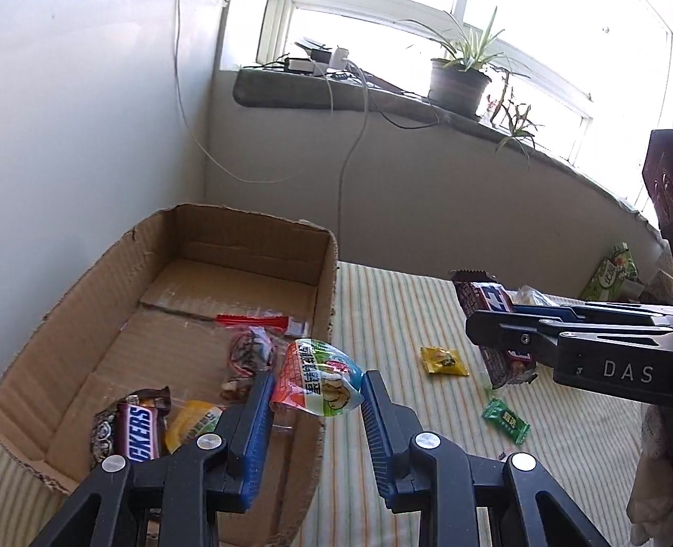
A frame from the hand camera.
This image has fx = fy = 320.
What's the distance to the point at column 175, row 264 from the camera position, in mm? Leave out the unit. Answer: 296
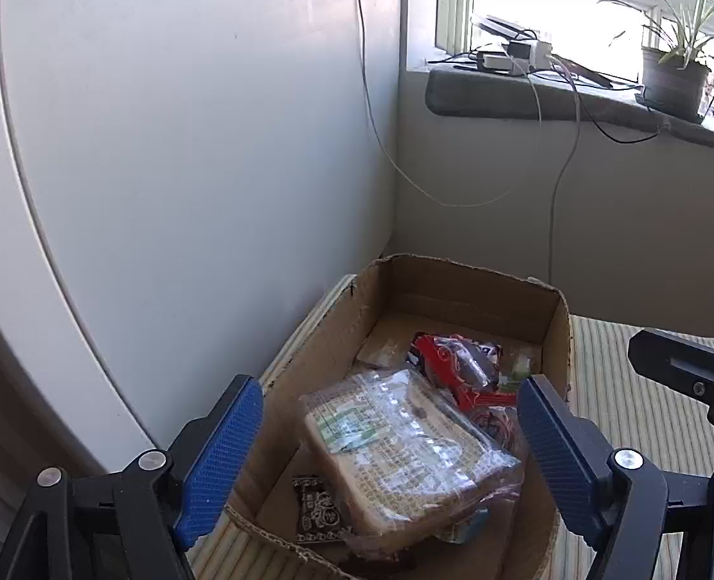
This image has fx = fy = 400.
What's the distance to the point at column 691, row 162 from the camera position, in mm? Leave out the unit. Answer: 481
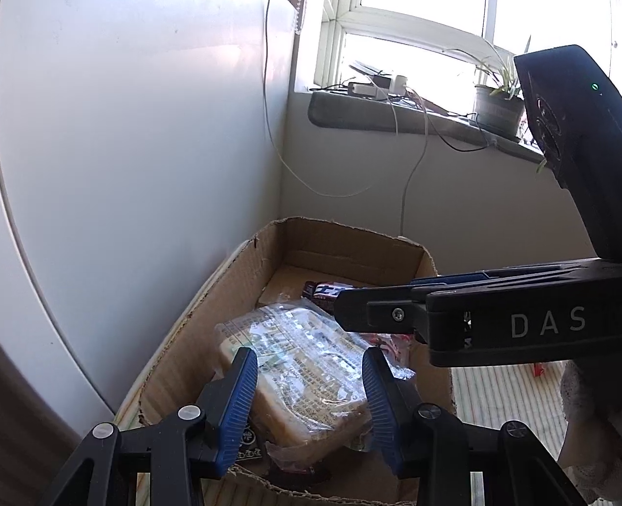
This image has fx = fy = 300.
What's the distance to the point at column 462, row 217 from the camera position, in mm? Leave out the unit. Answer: 666
